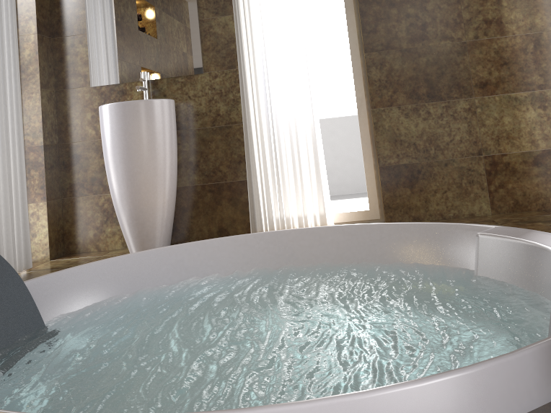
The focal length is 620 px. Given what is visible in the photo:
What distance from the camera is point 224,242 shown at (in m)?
2.63

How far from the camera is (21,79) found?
3941 mm

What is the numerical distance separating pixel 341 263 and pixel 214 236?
1.69 meters

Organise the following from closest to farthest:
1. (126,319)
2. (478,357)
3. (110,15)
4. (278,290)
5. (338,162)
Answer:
(478,357) < (126,319) < (278,290) < (110,15) < (338,162)

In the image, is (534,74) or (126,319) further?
(534,74)

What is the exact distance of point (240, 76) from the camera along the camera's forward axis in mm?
3914

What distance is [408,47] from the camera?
3.81 metres

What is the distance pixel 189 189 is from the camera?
4082 mm

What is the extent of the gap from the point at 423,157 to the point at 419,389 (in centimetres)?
304

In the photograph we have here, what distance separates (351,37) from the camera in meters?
3.94

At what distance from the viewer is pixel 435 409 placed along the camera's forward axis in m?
0.98

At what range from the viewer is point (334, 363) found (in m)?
1.47

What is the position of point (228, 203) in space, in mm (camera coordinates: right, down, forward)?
(-295, -24, 4059)

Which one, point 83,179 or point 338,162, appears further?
point 338,162

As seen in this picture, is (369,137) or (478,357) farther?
(369,137)

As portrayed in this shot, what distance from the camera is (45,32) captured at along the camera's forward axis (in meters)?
4.01

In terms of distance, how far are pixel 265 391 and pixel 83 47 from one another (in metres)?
3.30

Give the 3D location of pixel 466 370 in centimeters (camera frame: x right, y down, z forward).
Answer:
(28, 23, 99)

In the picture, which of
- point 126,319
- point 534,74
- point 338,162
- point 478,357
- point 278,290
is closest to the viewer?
point 478,357

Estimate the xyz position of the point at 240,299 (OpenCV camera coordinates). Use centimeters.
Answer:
(-11, 29, 213)

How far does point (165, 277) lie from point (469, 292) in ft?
3.75

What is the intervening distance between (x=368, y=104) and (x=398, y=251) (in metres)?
1.76

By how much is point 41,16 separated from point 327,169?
3.42 m
